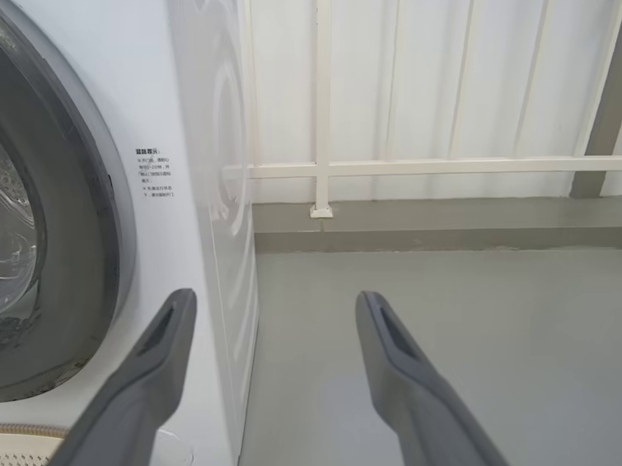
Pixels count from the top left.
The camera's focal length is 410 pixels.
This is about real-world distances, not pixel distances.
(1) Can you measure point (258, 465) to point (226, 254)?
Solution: roughly 0.329 m
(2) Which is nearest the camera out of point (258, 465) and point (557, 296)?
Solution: point (258, 465)
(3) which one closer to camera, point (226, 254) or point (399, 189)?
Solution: point (226, 254)
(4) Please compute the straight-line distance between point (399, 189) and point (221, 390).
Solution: roughly 1.007 m
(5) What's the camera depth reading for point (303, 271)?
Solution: roughly 1.109 m
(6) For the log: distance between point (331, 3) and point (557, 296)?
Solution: roughly 0.895 m
